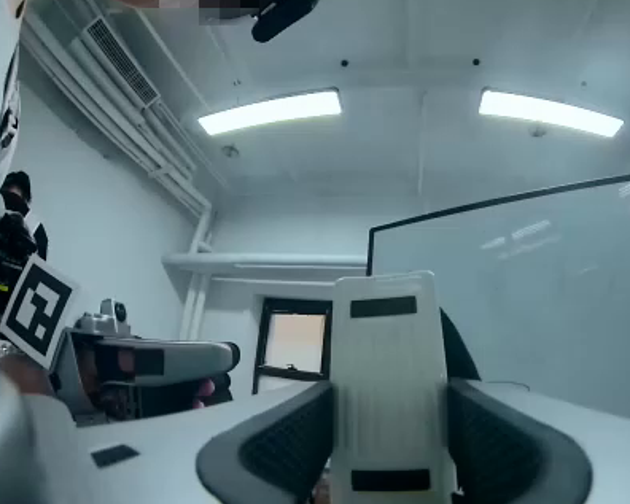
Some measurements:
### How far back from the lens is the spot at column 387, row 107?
2.02 m

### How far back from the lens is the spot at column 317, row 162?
2.85 m

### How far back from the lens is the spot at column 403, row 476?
0.07 m

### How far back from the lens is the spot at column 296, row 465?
0.07 m

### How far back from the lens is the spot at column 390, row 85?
1.83 m

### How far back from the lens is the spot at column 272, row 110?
1.73 m

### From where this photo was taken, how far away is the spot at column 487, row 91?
1.15 m

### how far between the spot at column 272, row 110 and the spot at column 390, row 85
1.04 m

